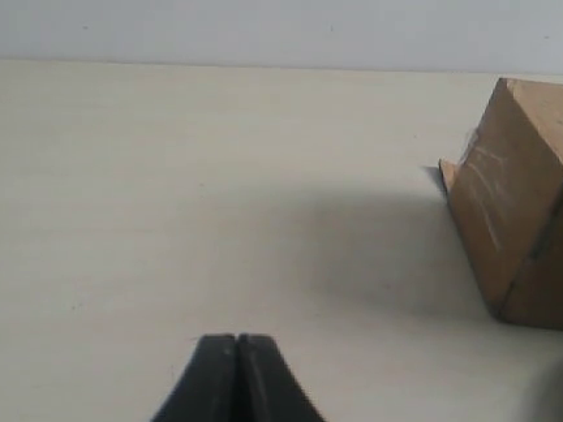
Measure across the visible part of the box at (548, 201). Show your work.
Actual span ≈ 16.6 cm
Opposite edges: (548, 84), (548, 327)
Span in the image = 327 − 84 = 243 px
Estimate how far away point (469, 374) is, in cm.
36.3
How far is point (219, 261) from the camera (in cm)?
42.4
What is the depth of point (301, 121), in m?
0.602
